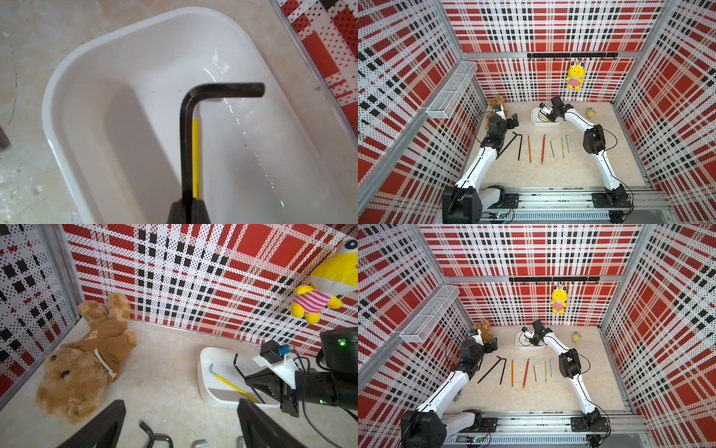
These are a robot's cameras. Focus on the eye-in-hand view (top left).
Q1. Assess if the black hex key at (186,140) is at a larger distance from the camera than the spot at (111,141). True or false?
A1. False

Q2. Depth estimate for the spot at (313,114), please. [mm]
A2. I'd say 230mm.

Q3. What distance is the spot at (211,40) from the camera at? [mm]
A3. 208mm.

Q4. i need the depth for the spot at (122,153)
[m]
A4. Looks like 0.172m.

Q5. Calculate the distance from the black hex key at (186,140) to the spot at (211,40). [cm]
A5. 15.9cm

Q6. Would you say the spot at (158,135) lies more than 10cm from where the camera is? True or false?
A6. True

